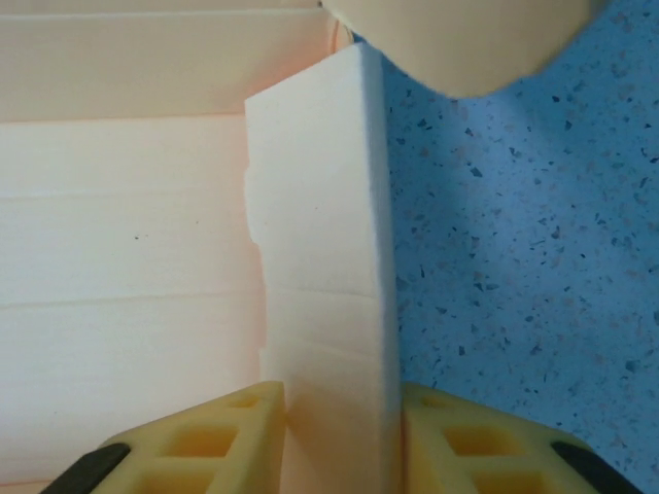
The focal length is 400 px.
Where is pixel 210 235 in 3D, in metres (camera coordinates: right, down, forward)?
(-0.033, -0.004, 0.111)

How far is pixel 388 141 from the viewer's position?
0.115 m

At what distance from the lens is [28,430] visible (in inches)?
4.39

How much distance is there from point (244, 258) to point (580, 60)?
0.373 ft

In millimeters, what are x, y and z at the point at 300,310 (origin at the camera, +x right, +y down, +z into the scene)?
(-7, 13, 92)

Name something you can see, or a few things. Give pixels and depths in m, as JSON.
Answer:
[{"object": "paper box", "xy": [324, 258], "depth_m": 0.083}]

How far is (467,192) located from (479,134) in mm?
17

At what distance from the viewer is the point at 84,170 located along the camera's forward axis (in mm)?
108

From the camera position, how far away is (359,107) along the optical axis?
0.236 ft

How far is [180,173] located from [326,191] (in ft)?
0.165

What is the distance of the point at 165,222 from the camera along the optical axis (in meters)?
0.110

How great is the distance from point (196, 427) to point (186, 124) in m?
0.078

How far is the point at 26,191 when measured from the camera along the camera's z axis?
0.107m

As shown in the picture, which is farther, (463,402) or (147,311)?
(147,311)

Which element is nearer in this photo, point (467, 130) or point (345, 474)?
point (345, 474)

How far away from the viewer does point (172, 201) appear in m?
0.110

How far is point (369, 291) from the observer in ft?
0.244

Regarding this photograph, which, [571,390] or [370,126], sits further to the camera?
[571,390]
